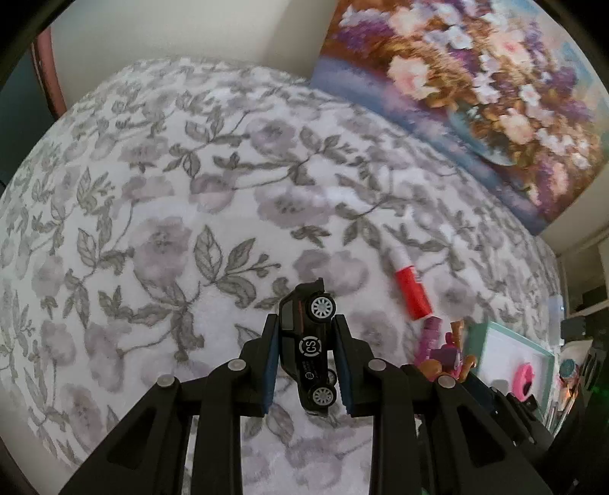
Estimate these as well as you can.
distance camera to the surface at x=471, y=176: 33.6 cm.
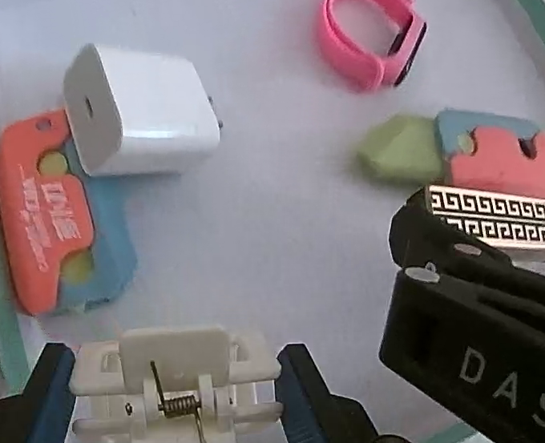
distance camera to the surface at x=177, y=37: 20.2 cm.
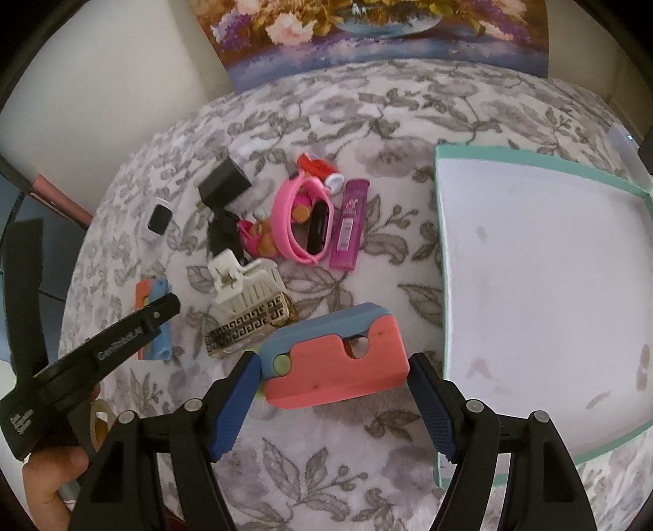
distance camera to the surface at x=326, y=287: 18.5 cm.
